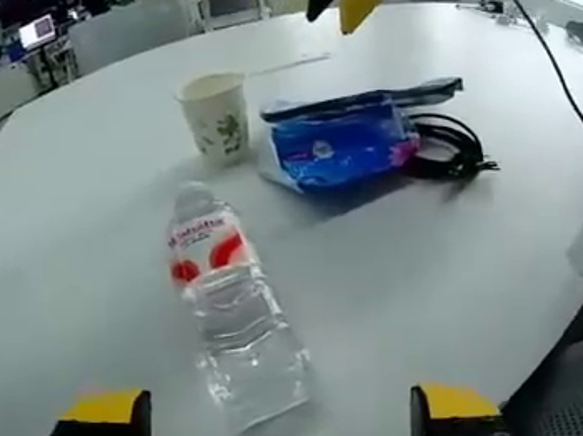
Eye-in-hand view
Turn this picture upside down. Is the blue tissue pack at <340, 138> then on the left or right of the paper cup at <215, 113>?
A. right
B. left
B
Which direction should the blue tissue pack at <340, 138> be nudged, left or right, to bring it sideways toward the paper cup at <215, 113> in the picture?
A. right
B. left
B
